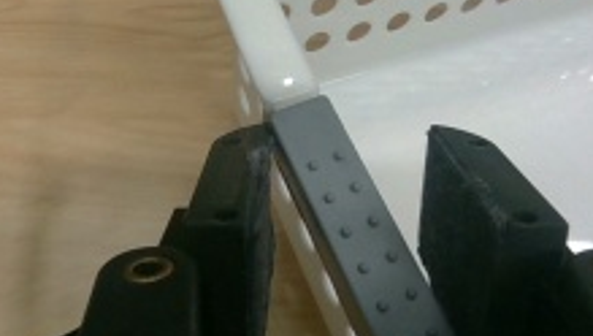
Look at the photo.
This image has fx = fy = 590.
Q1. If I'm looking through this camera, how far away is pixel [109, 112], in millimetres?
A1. Approximately 190 mm.

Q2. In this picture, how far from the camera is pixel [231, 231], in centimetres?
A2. Maybe 7.4 cm.

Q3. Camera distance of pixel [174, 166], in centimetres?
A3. 18.3 cm or so.

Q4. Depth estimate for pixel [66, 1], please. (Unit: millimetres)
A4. 212 mm or so.

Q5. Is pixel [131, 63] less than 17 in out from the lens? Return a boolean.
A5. True

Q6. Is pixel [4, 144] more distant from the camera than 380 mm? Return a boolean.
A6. False

